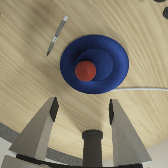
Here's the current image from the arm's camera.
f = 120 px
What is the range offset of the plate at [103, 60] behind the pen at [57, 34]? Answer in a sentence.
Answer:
The plate at [103, 60] is farther by 0.035 m.
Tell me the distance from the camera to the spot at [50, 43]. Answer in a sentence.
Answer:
The spot at [50, 43] sits about 0.215 m away.
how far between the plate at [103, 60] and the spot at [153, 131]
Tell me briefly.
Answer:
Estimated: 0.464 m.
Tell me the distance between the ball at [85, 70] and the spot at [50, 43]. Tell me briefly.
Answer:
Straight line: 0.090 m.
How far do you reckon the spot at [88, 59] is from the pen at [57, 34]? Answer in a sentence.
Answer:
I'd say 0.083 m.
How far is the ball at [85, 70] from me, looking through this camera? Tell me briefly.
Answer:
Maybe 0.210 m.
